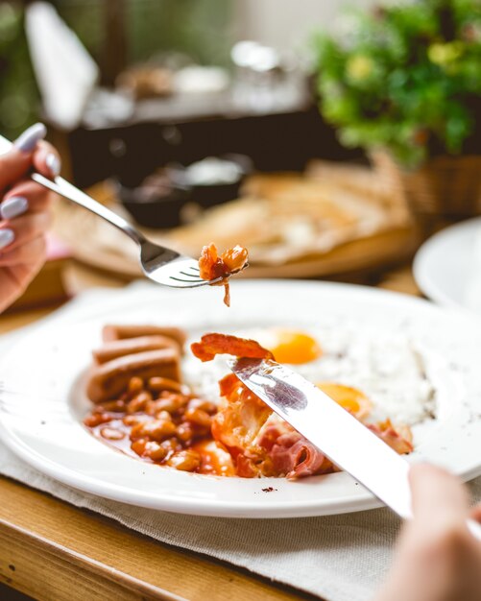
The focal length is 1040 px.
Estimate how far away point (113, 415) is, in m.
0.548
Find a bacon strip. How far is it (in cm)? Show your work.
Pixel: (228, 348)
Edge pixels: (191, 345), (272, 353)
Size in the image = √((272 - 191)² + (353 - 345)²) = 81 px
Real size ≈ 3.8 cm
Depth = focal length · real size / size in the image = 1040 · 3.8 / 81 = 48.8 cm
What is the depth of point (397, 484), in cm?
37.9
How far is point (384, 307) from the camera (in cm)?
65.4
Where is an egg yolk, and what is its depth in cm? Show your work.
Pixel: (290, 346)
Edge pixels: (257, 337), (322, 353)
Size in the image = √((322 - 257)² + (353 - 337)²) = 67 px
Real size ≈ 3.9 cm
Depth = focal length · real size / size in the image = 1040 · 3.9 / 67 = 60.5 cm
